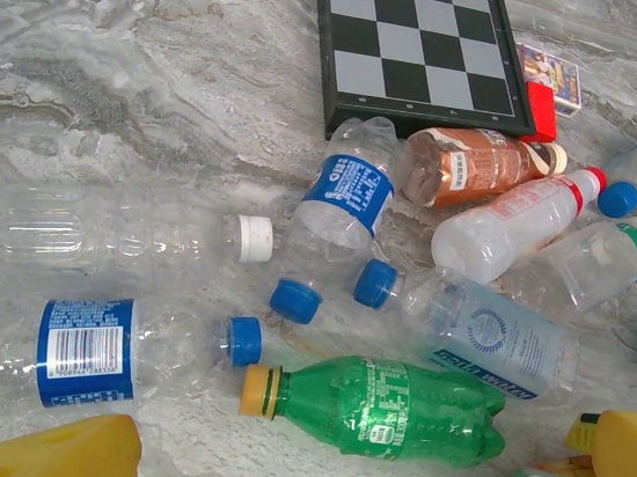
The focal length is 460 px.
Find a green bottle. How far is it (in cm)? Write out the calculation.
Location: (392, 408)
Edge pixels: (243, 392), (492, 421)
Span in the image = √((492 − 243)² + (421 − 392)²) = 251 px
Physical span ≈ 15.3 cm
Depth = focal length × physical span / span in the image = 460 × 15.3 / 251 = 28.0 cm
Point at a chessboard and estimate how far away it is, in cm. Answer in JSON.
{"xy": [416, 43], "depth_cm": 39.0}
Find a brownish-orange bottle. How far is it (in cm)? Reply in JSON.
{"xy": [473, 164], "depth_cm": 33.8}
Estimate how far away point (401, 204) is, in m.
0.378
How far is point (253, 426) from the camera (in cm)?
28.9
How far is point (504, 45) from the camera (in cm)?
42.3
